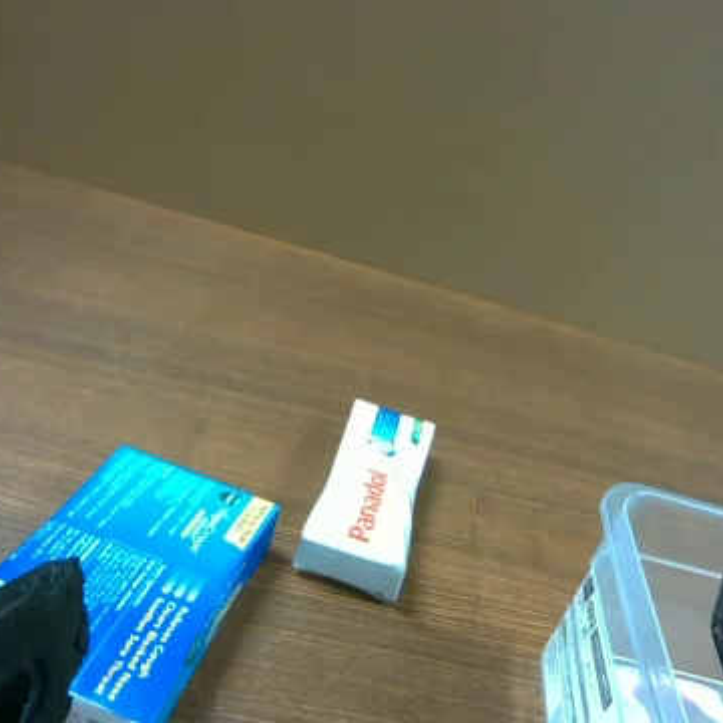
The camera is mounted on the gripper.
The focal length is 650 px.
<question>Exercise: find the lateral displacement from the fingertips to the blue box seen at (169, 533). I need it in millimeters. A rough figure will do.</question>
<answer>94 millimeters left.</answer>
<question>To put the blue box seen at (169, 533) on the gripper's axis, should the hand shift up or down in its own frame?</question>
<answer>The gripper should go down.</answer>
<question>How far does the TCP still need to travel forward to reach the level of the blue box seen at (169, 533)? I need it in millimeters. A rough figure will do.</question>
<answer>Around 134 millimeters to go.</answer>
